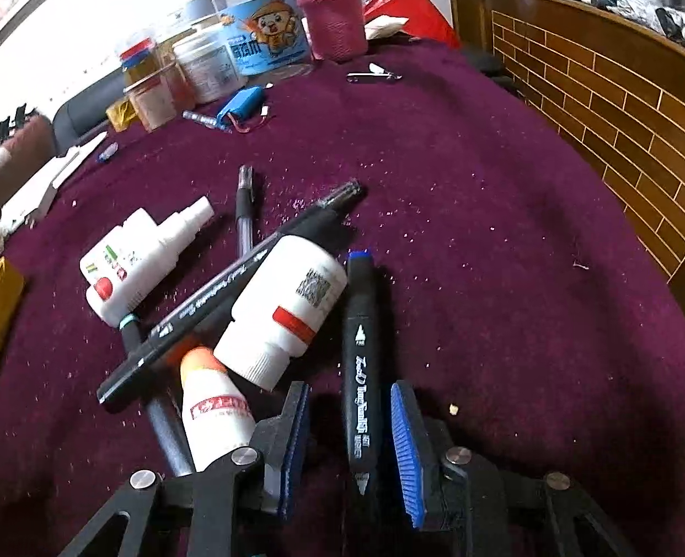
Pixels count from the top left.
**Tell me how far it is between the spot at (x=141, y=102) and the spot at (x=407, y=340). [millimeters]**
461 millimeters

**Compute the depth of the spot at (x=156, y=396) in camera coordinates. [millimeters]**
126 millimeters

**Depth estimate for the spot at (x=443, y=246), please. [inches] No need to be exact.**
7 inches

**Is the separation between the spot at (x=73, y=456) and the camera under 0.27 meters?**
Yes

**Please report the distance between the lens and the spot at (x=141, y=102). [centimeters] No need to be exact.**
36 centimeters

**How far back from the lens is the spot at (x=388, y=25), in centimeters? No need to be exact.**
41 centimeters

